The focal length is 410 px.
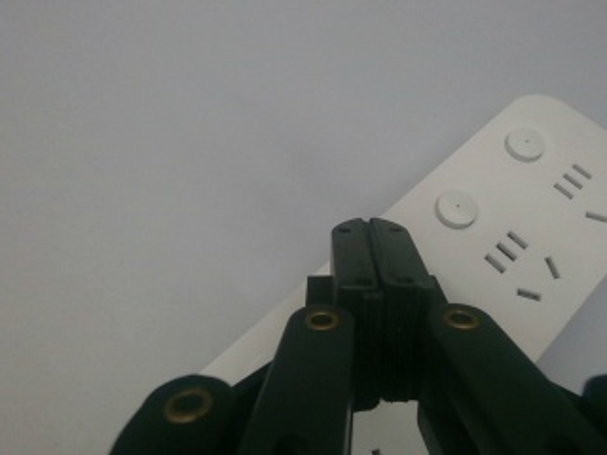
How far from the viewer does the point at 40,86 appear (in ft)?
0.705

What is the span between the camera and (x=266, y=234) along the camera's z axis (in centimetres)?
17.6

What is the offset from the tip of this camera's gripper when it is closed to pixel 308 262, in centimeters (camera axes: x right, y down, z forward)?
(-1.2, 0.8, 5.8)

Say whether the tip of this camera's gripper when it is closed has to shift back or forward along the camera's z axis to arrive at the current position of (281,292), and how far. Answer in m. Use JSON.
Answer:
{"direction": "forward", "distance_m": 0.053}

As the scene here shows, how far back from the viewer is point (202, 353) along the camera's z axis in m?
0.156

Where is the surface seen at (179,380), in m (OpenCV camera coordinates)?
(-0.018, 0.022, 0.061)

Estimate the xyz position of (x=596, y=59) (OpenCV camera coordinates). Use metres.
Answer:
(0.163, -0.094, 0.221)

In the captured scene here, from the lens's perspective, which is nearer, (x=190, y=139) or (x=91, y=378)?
(x=91, y=378)

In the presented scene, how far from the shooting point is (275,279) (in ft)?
0.549

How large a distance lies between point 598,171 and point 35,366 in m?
0.224

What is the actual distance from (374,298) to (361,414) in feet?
0.151

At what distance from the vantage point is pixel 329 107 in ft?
0.677

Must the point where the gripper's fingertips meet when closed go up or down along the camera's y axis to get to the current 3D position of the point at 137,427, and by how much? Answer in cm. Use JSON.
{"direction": "down", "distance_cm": 1.9}

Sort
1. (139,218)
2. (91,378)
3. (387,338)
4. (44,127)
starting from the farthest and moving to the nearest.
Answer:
(44,127) → (139,218) → (91,378) → (387,338)

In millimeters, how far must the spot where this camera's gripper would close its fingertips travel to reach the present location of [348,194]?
75

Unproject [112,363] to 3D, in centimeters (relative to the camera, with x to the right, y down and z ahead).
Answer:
(-7.0, 5.0, 15.5)

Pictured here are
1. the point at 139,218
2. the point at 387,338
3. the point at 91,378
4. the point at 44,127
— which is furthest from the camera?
the point at 44,127

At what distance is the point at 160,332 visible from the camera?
0.159 m

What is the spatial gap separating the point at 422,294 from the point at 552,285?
0.085m

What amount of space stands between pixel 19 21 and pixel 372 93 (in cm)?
20.1

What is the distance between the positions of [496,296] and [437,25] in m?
0.172

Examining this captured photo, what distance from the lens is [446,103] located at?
0.679 feet

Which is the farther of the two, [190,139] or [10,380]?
[190,139]

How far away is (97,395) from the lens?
0.150 metres

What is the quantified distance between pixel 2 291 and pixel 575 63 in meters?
0.298

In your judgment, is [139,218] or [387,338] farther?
[139,218]

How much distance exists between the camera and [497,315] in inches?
5.08
